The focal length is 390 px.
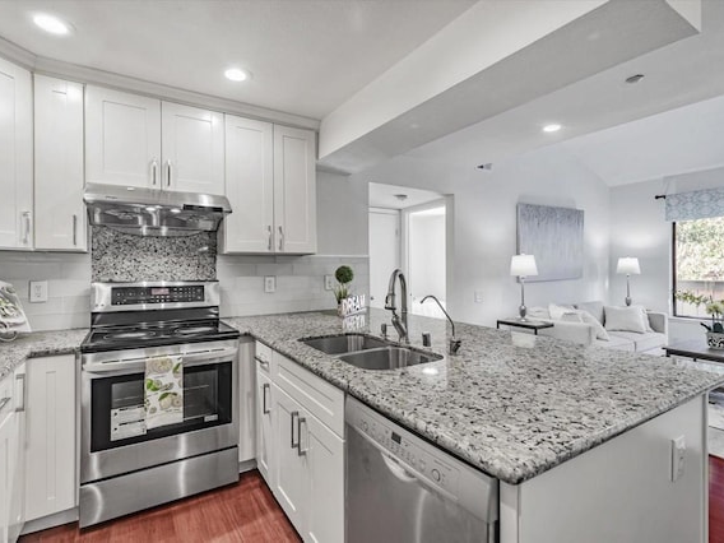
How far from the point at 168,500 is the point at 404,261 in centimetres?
369

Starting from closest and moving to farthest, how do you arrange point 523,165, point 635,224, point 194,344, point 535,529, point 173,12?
1. point 535,529
2. point 173,12
3. point 194,344
4. point 523,165
5. point 635,224

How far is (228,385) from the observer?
2221 millimetres

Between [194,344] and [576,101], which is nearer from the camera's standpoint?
[194,344]

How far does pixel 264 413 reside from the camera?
2131 mm

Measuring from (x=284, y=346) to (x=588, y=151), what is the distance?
558 cm

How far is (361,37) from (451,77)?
1.62ft

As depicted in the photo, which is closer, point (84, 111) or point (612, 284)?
point (84, 111)

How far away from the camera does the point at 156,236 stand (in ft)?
8.51

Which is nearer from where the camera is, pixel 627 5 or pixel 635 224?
pixel 627 5

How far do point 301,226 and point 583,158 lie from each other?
16.0 ft

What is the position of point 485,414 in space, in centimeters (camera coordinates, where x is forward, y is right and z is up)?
(99, 31, -36)

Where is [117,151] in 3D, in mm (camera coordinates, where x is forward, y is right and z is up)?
(2253, -1432, 706)

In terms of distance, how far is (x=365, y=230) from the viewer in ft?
11.6

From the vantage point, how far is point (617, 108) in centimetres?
273

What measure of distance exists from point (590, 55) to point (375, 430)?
1.60 m

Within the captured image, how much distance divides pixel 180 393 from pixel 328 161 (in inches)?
74.1

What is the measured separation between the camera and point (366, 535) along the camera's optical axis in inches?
48.2

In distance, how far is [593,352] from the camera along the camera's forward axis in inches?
66.3

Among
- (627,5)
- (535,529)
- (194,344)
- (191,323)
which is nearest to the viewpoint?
(535,529)

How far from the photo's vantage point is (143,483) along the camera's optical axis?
6.55ft

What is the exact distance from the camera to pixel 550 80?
1732 millimetres

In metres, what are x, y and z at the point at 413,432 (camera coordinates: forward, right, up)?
(1.01, 0.13, -0.42)
